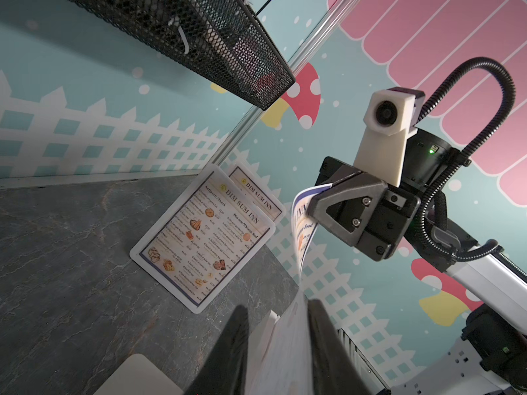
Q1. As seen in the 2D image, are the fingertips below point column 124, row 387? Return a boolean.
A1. false

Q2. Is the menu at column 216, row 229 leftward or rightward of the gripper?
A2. left

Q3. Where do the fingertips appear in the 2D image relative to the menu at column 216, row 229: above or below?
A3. below

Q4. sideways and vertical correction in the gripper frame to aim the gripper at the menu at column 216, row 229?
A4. 10.8 centimetres left, 15.4 centimetres down

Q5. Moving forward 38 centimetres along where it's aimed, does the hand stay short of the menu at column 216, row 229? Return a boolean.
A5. false

